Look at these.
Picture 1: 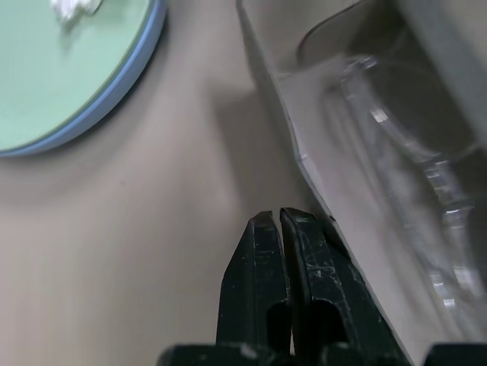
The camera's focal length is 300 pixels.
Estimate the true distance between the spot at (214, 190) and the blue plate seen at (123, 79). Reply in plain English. Around 78 millimeters, point to point.
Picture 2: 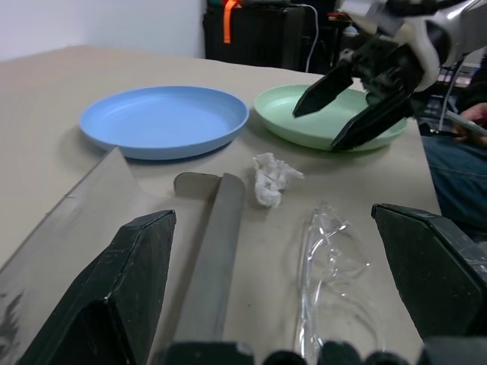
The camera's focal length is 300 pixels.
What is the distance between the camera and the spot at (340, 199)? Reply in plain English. 237 millimeters, roughly.
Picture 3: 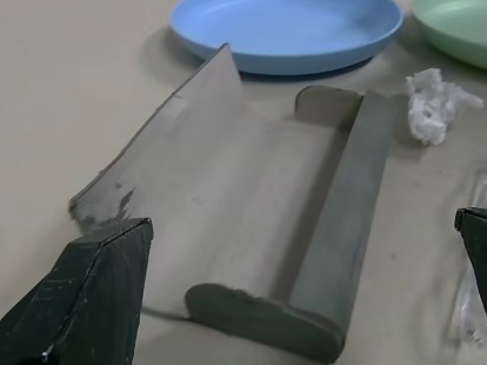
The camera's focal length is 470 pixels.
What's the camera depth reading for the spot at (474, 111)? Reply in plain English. It's 265 millimeters away.
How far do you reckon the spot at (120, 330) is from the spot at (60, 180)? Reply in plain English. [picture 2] My estimate is 238 millimeters.
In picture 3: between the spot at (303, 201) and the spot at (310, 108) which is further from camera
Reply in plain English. The spot at (310, 108) is deeper.
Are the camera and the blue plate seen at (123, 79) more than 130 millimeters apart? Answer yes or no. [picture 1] yes
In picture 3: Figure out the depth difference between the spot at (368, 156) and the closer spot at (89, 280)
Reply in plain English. 135 millimeters behind.
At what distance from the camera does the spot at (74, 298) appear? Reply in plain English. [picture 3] 67 millimeters or so.
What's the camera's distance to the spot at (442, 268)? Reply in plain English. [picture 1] Around 117 millimeters.
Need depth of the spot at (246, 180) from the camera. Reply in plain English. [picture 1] It's 144 millimeters away.
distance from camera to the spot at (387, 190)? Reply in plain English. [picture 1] Its depth is about 120 millimeters.
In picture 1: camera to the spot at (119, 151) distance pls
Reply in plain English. 168 millimeters or so.
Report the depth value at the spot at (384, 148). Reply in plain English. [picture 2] 306 millimeters or so.
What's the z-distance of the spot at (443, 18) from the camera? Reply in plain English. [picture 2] Around 232 millimeters.
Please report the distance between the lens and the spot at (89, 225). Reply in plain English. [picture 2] Roughly 169 millimeters from the viewpoint.
